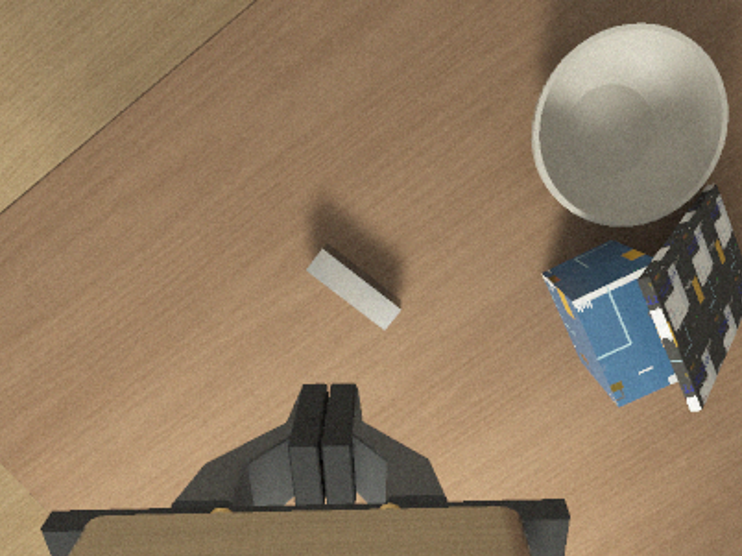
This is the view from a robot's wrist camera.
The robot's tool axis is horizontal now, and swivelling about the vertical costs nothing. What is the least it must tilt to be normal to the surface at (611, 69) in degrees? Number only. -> 53
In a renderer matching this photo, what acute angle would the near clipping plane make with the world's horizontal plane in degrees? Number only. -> 12
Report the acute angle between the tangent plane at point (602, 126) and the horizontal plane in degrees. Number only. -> 0
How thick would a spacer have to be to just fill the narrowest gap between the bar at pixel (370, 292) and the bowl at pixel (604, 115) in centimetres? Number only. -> 11
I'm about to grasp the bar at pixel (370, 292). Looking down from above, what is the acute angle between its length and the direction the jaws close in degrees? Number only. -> 40
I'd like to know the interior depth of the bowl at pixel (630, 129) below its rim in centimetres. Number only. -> 4
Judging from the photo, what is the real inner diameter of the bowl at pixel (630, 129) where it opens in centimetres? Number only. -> 10
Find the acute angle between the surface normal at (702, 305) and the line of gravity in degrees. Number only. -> 51
